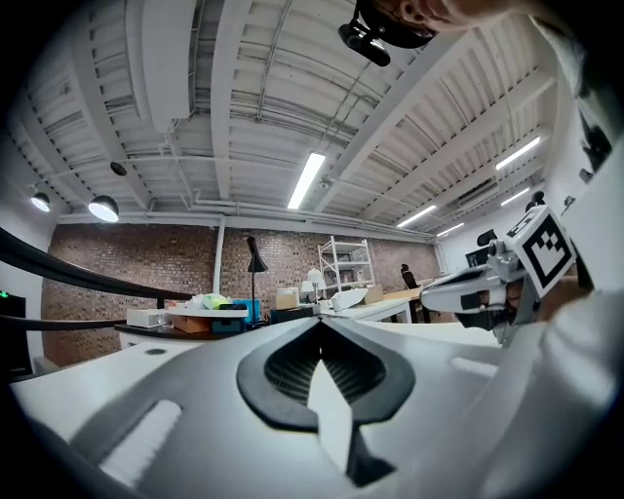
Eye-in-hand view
Query: What's the distance from my viewpoint to the spot at (216, 290)?
1: 2.2 metres 2: 3.8 metres 3: 6.5 metres
Result: 1
Query: camera to the spot at (249, 179) distance pls
1: 4.1 metres 2: 1.5 metres 3: 2.5 metres 4: 0.9 metres
Result: 3
Query: Which is the closer of the two, the spot at (339, 172) or the spot at (309, 239)?
1: the spot at (309, 239) 2: the spot at (339, 172)
Result: 2
Query: Which is farther out, the spot at (274, 210) or the spot at (433, 258)?
1: the spot at (433, 258) 2: the spot at (274, 210)
Result: 1
Query: From where this photo was taken, how far away is the spot at (396, 215)?
1: 6.5 metres 2: 4.3 metres
Result: 2
